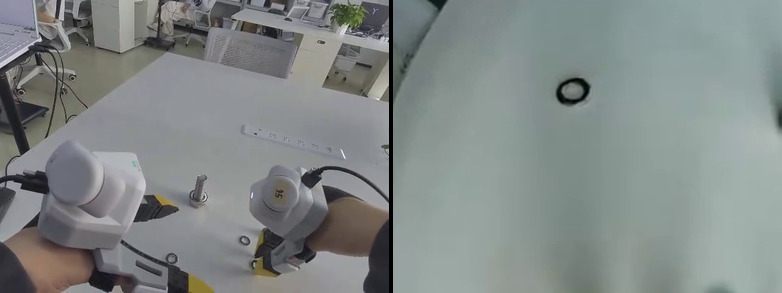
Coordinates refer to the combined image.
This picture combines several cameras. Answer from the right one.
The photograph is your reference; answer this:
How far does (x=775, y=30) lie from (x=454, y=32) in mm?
237

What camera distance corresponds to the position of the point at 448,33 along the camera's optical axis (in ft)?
0.708

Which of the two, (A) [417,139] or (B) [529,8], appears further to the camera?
(B) [529,8]

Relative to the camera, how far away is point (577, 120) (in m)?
0.159

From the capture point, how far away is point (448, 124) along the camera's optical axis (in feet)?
0.560

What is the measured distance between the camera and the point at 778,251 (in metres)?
0.116

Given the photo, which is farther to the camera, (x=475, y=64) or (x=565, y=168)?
(x=475, y=64)

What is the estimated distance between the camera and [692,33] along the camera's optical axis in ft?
0.604

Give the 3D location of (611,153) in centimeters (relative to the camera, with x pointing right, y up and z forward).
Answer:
(1.1, -0.3, 14.8)

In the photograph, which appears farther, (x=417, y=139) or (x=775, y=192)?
(x=417, y=139)

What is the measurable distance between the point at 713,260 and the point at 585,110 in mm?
97

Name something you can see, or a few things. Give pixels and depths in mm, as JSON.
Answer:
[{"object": "white table", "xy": [504, 222], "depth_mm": 138}]

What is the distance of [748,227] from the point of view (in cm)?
12.4

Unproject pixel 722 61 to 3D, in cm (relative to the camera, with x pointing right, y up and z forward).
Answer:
(7.9, 5.6, 17.1)

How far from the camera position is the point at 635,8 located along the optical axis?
20.1cm

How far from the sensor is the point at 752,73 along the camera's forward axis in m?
0.166

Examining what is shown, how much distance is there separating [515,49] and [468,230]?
116 mm

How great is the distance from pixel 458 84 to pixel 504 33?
4.8 cm
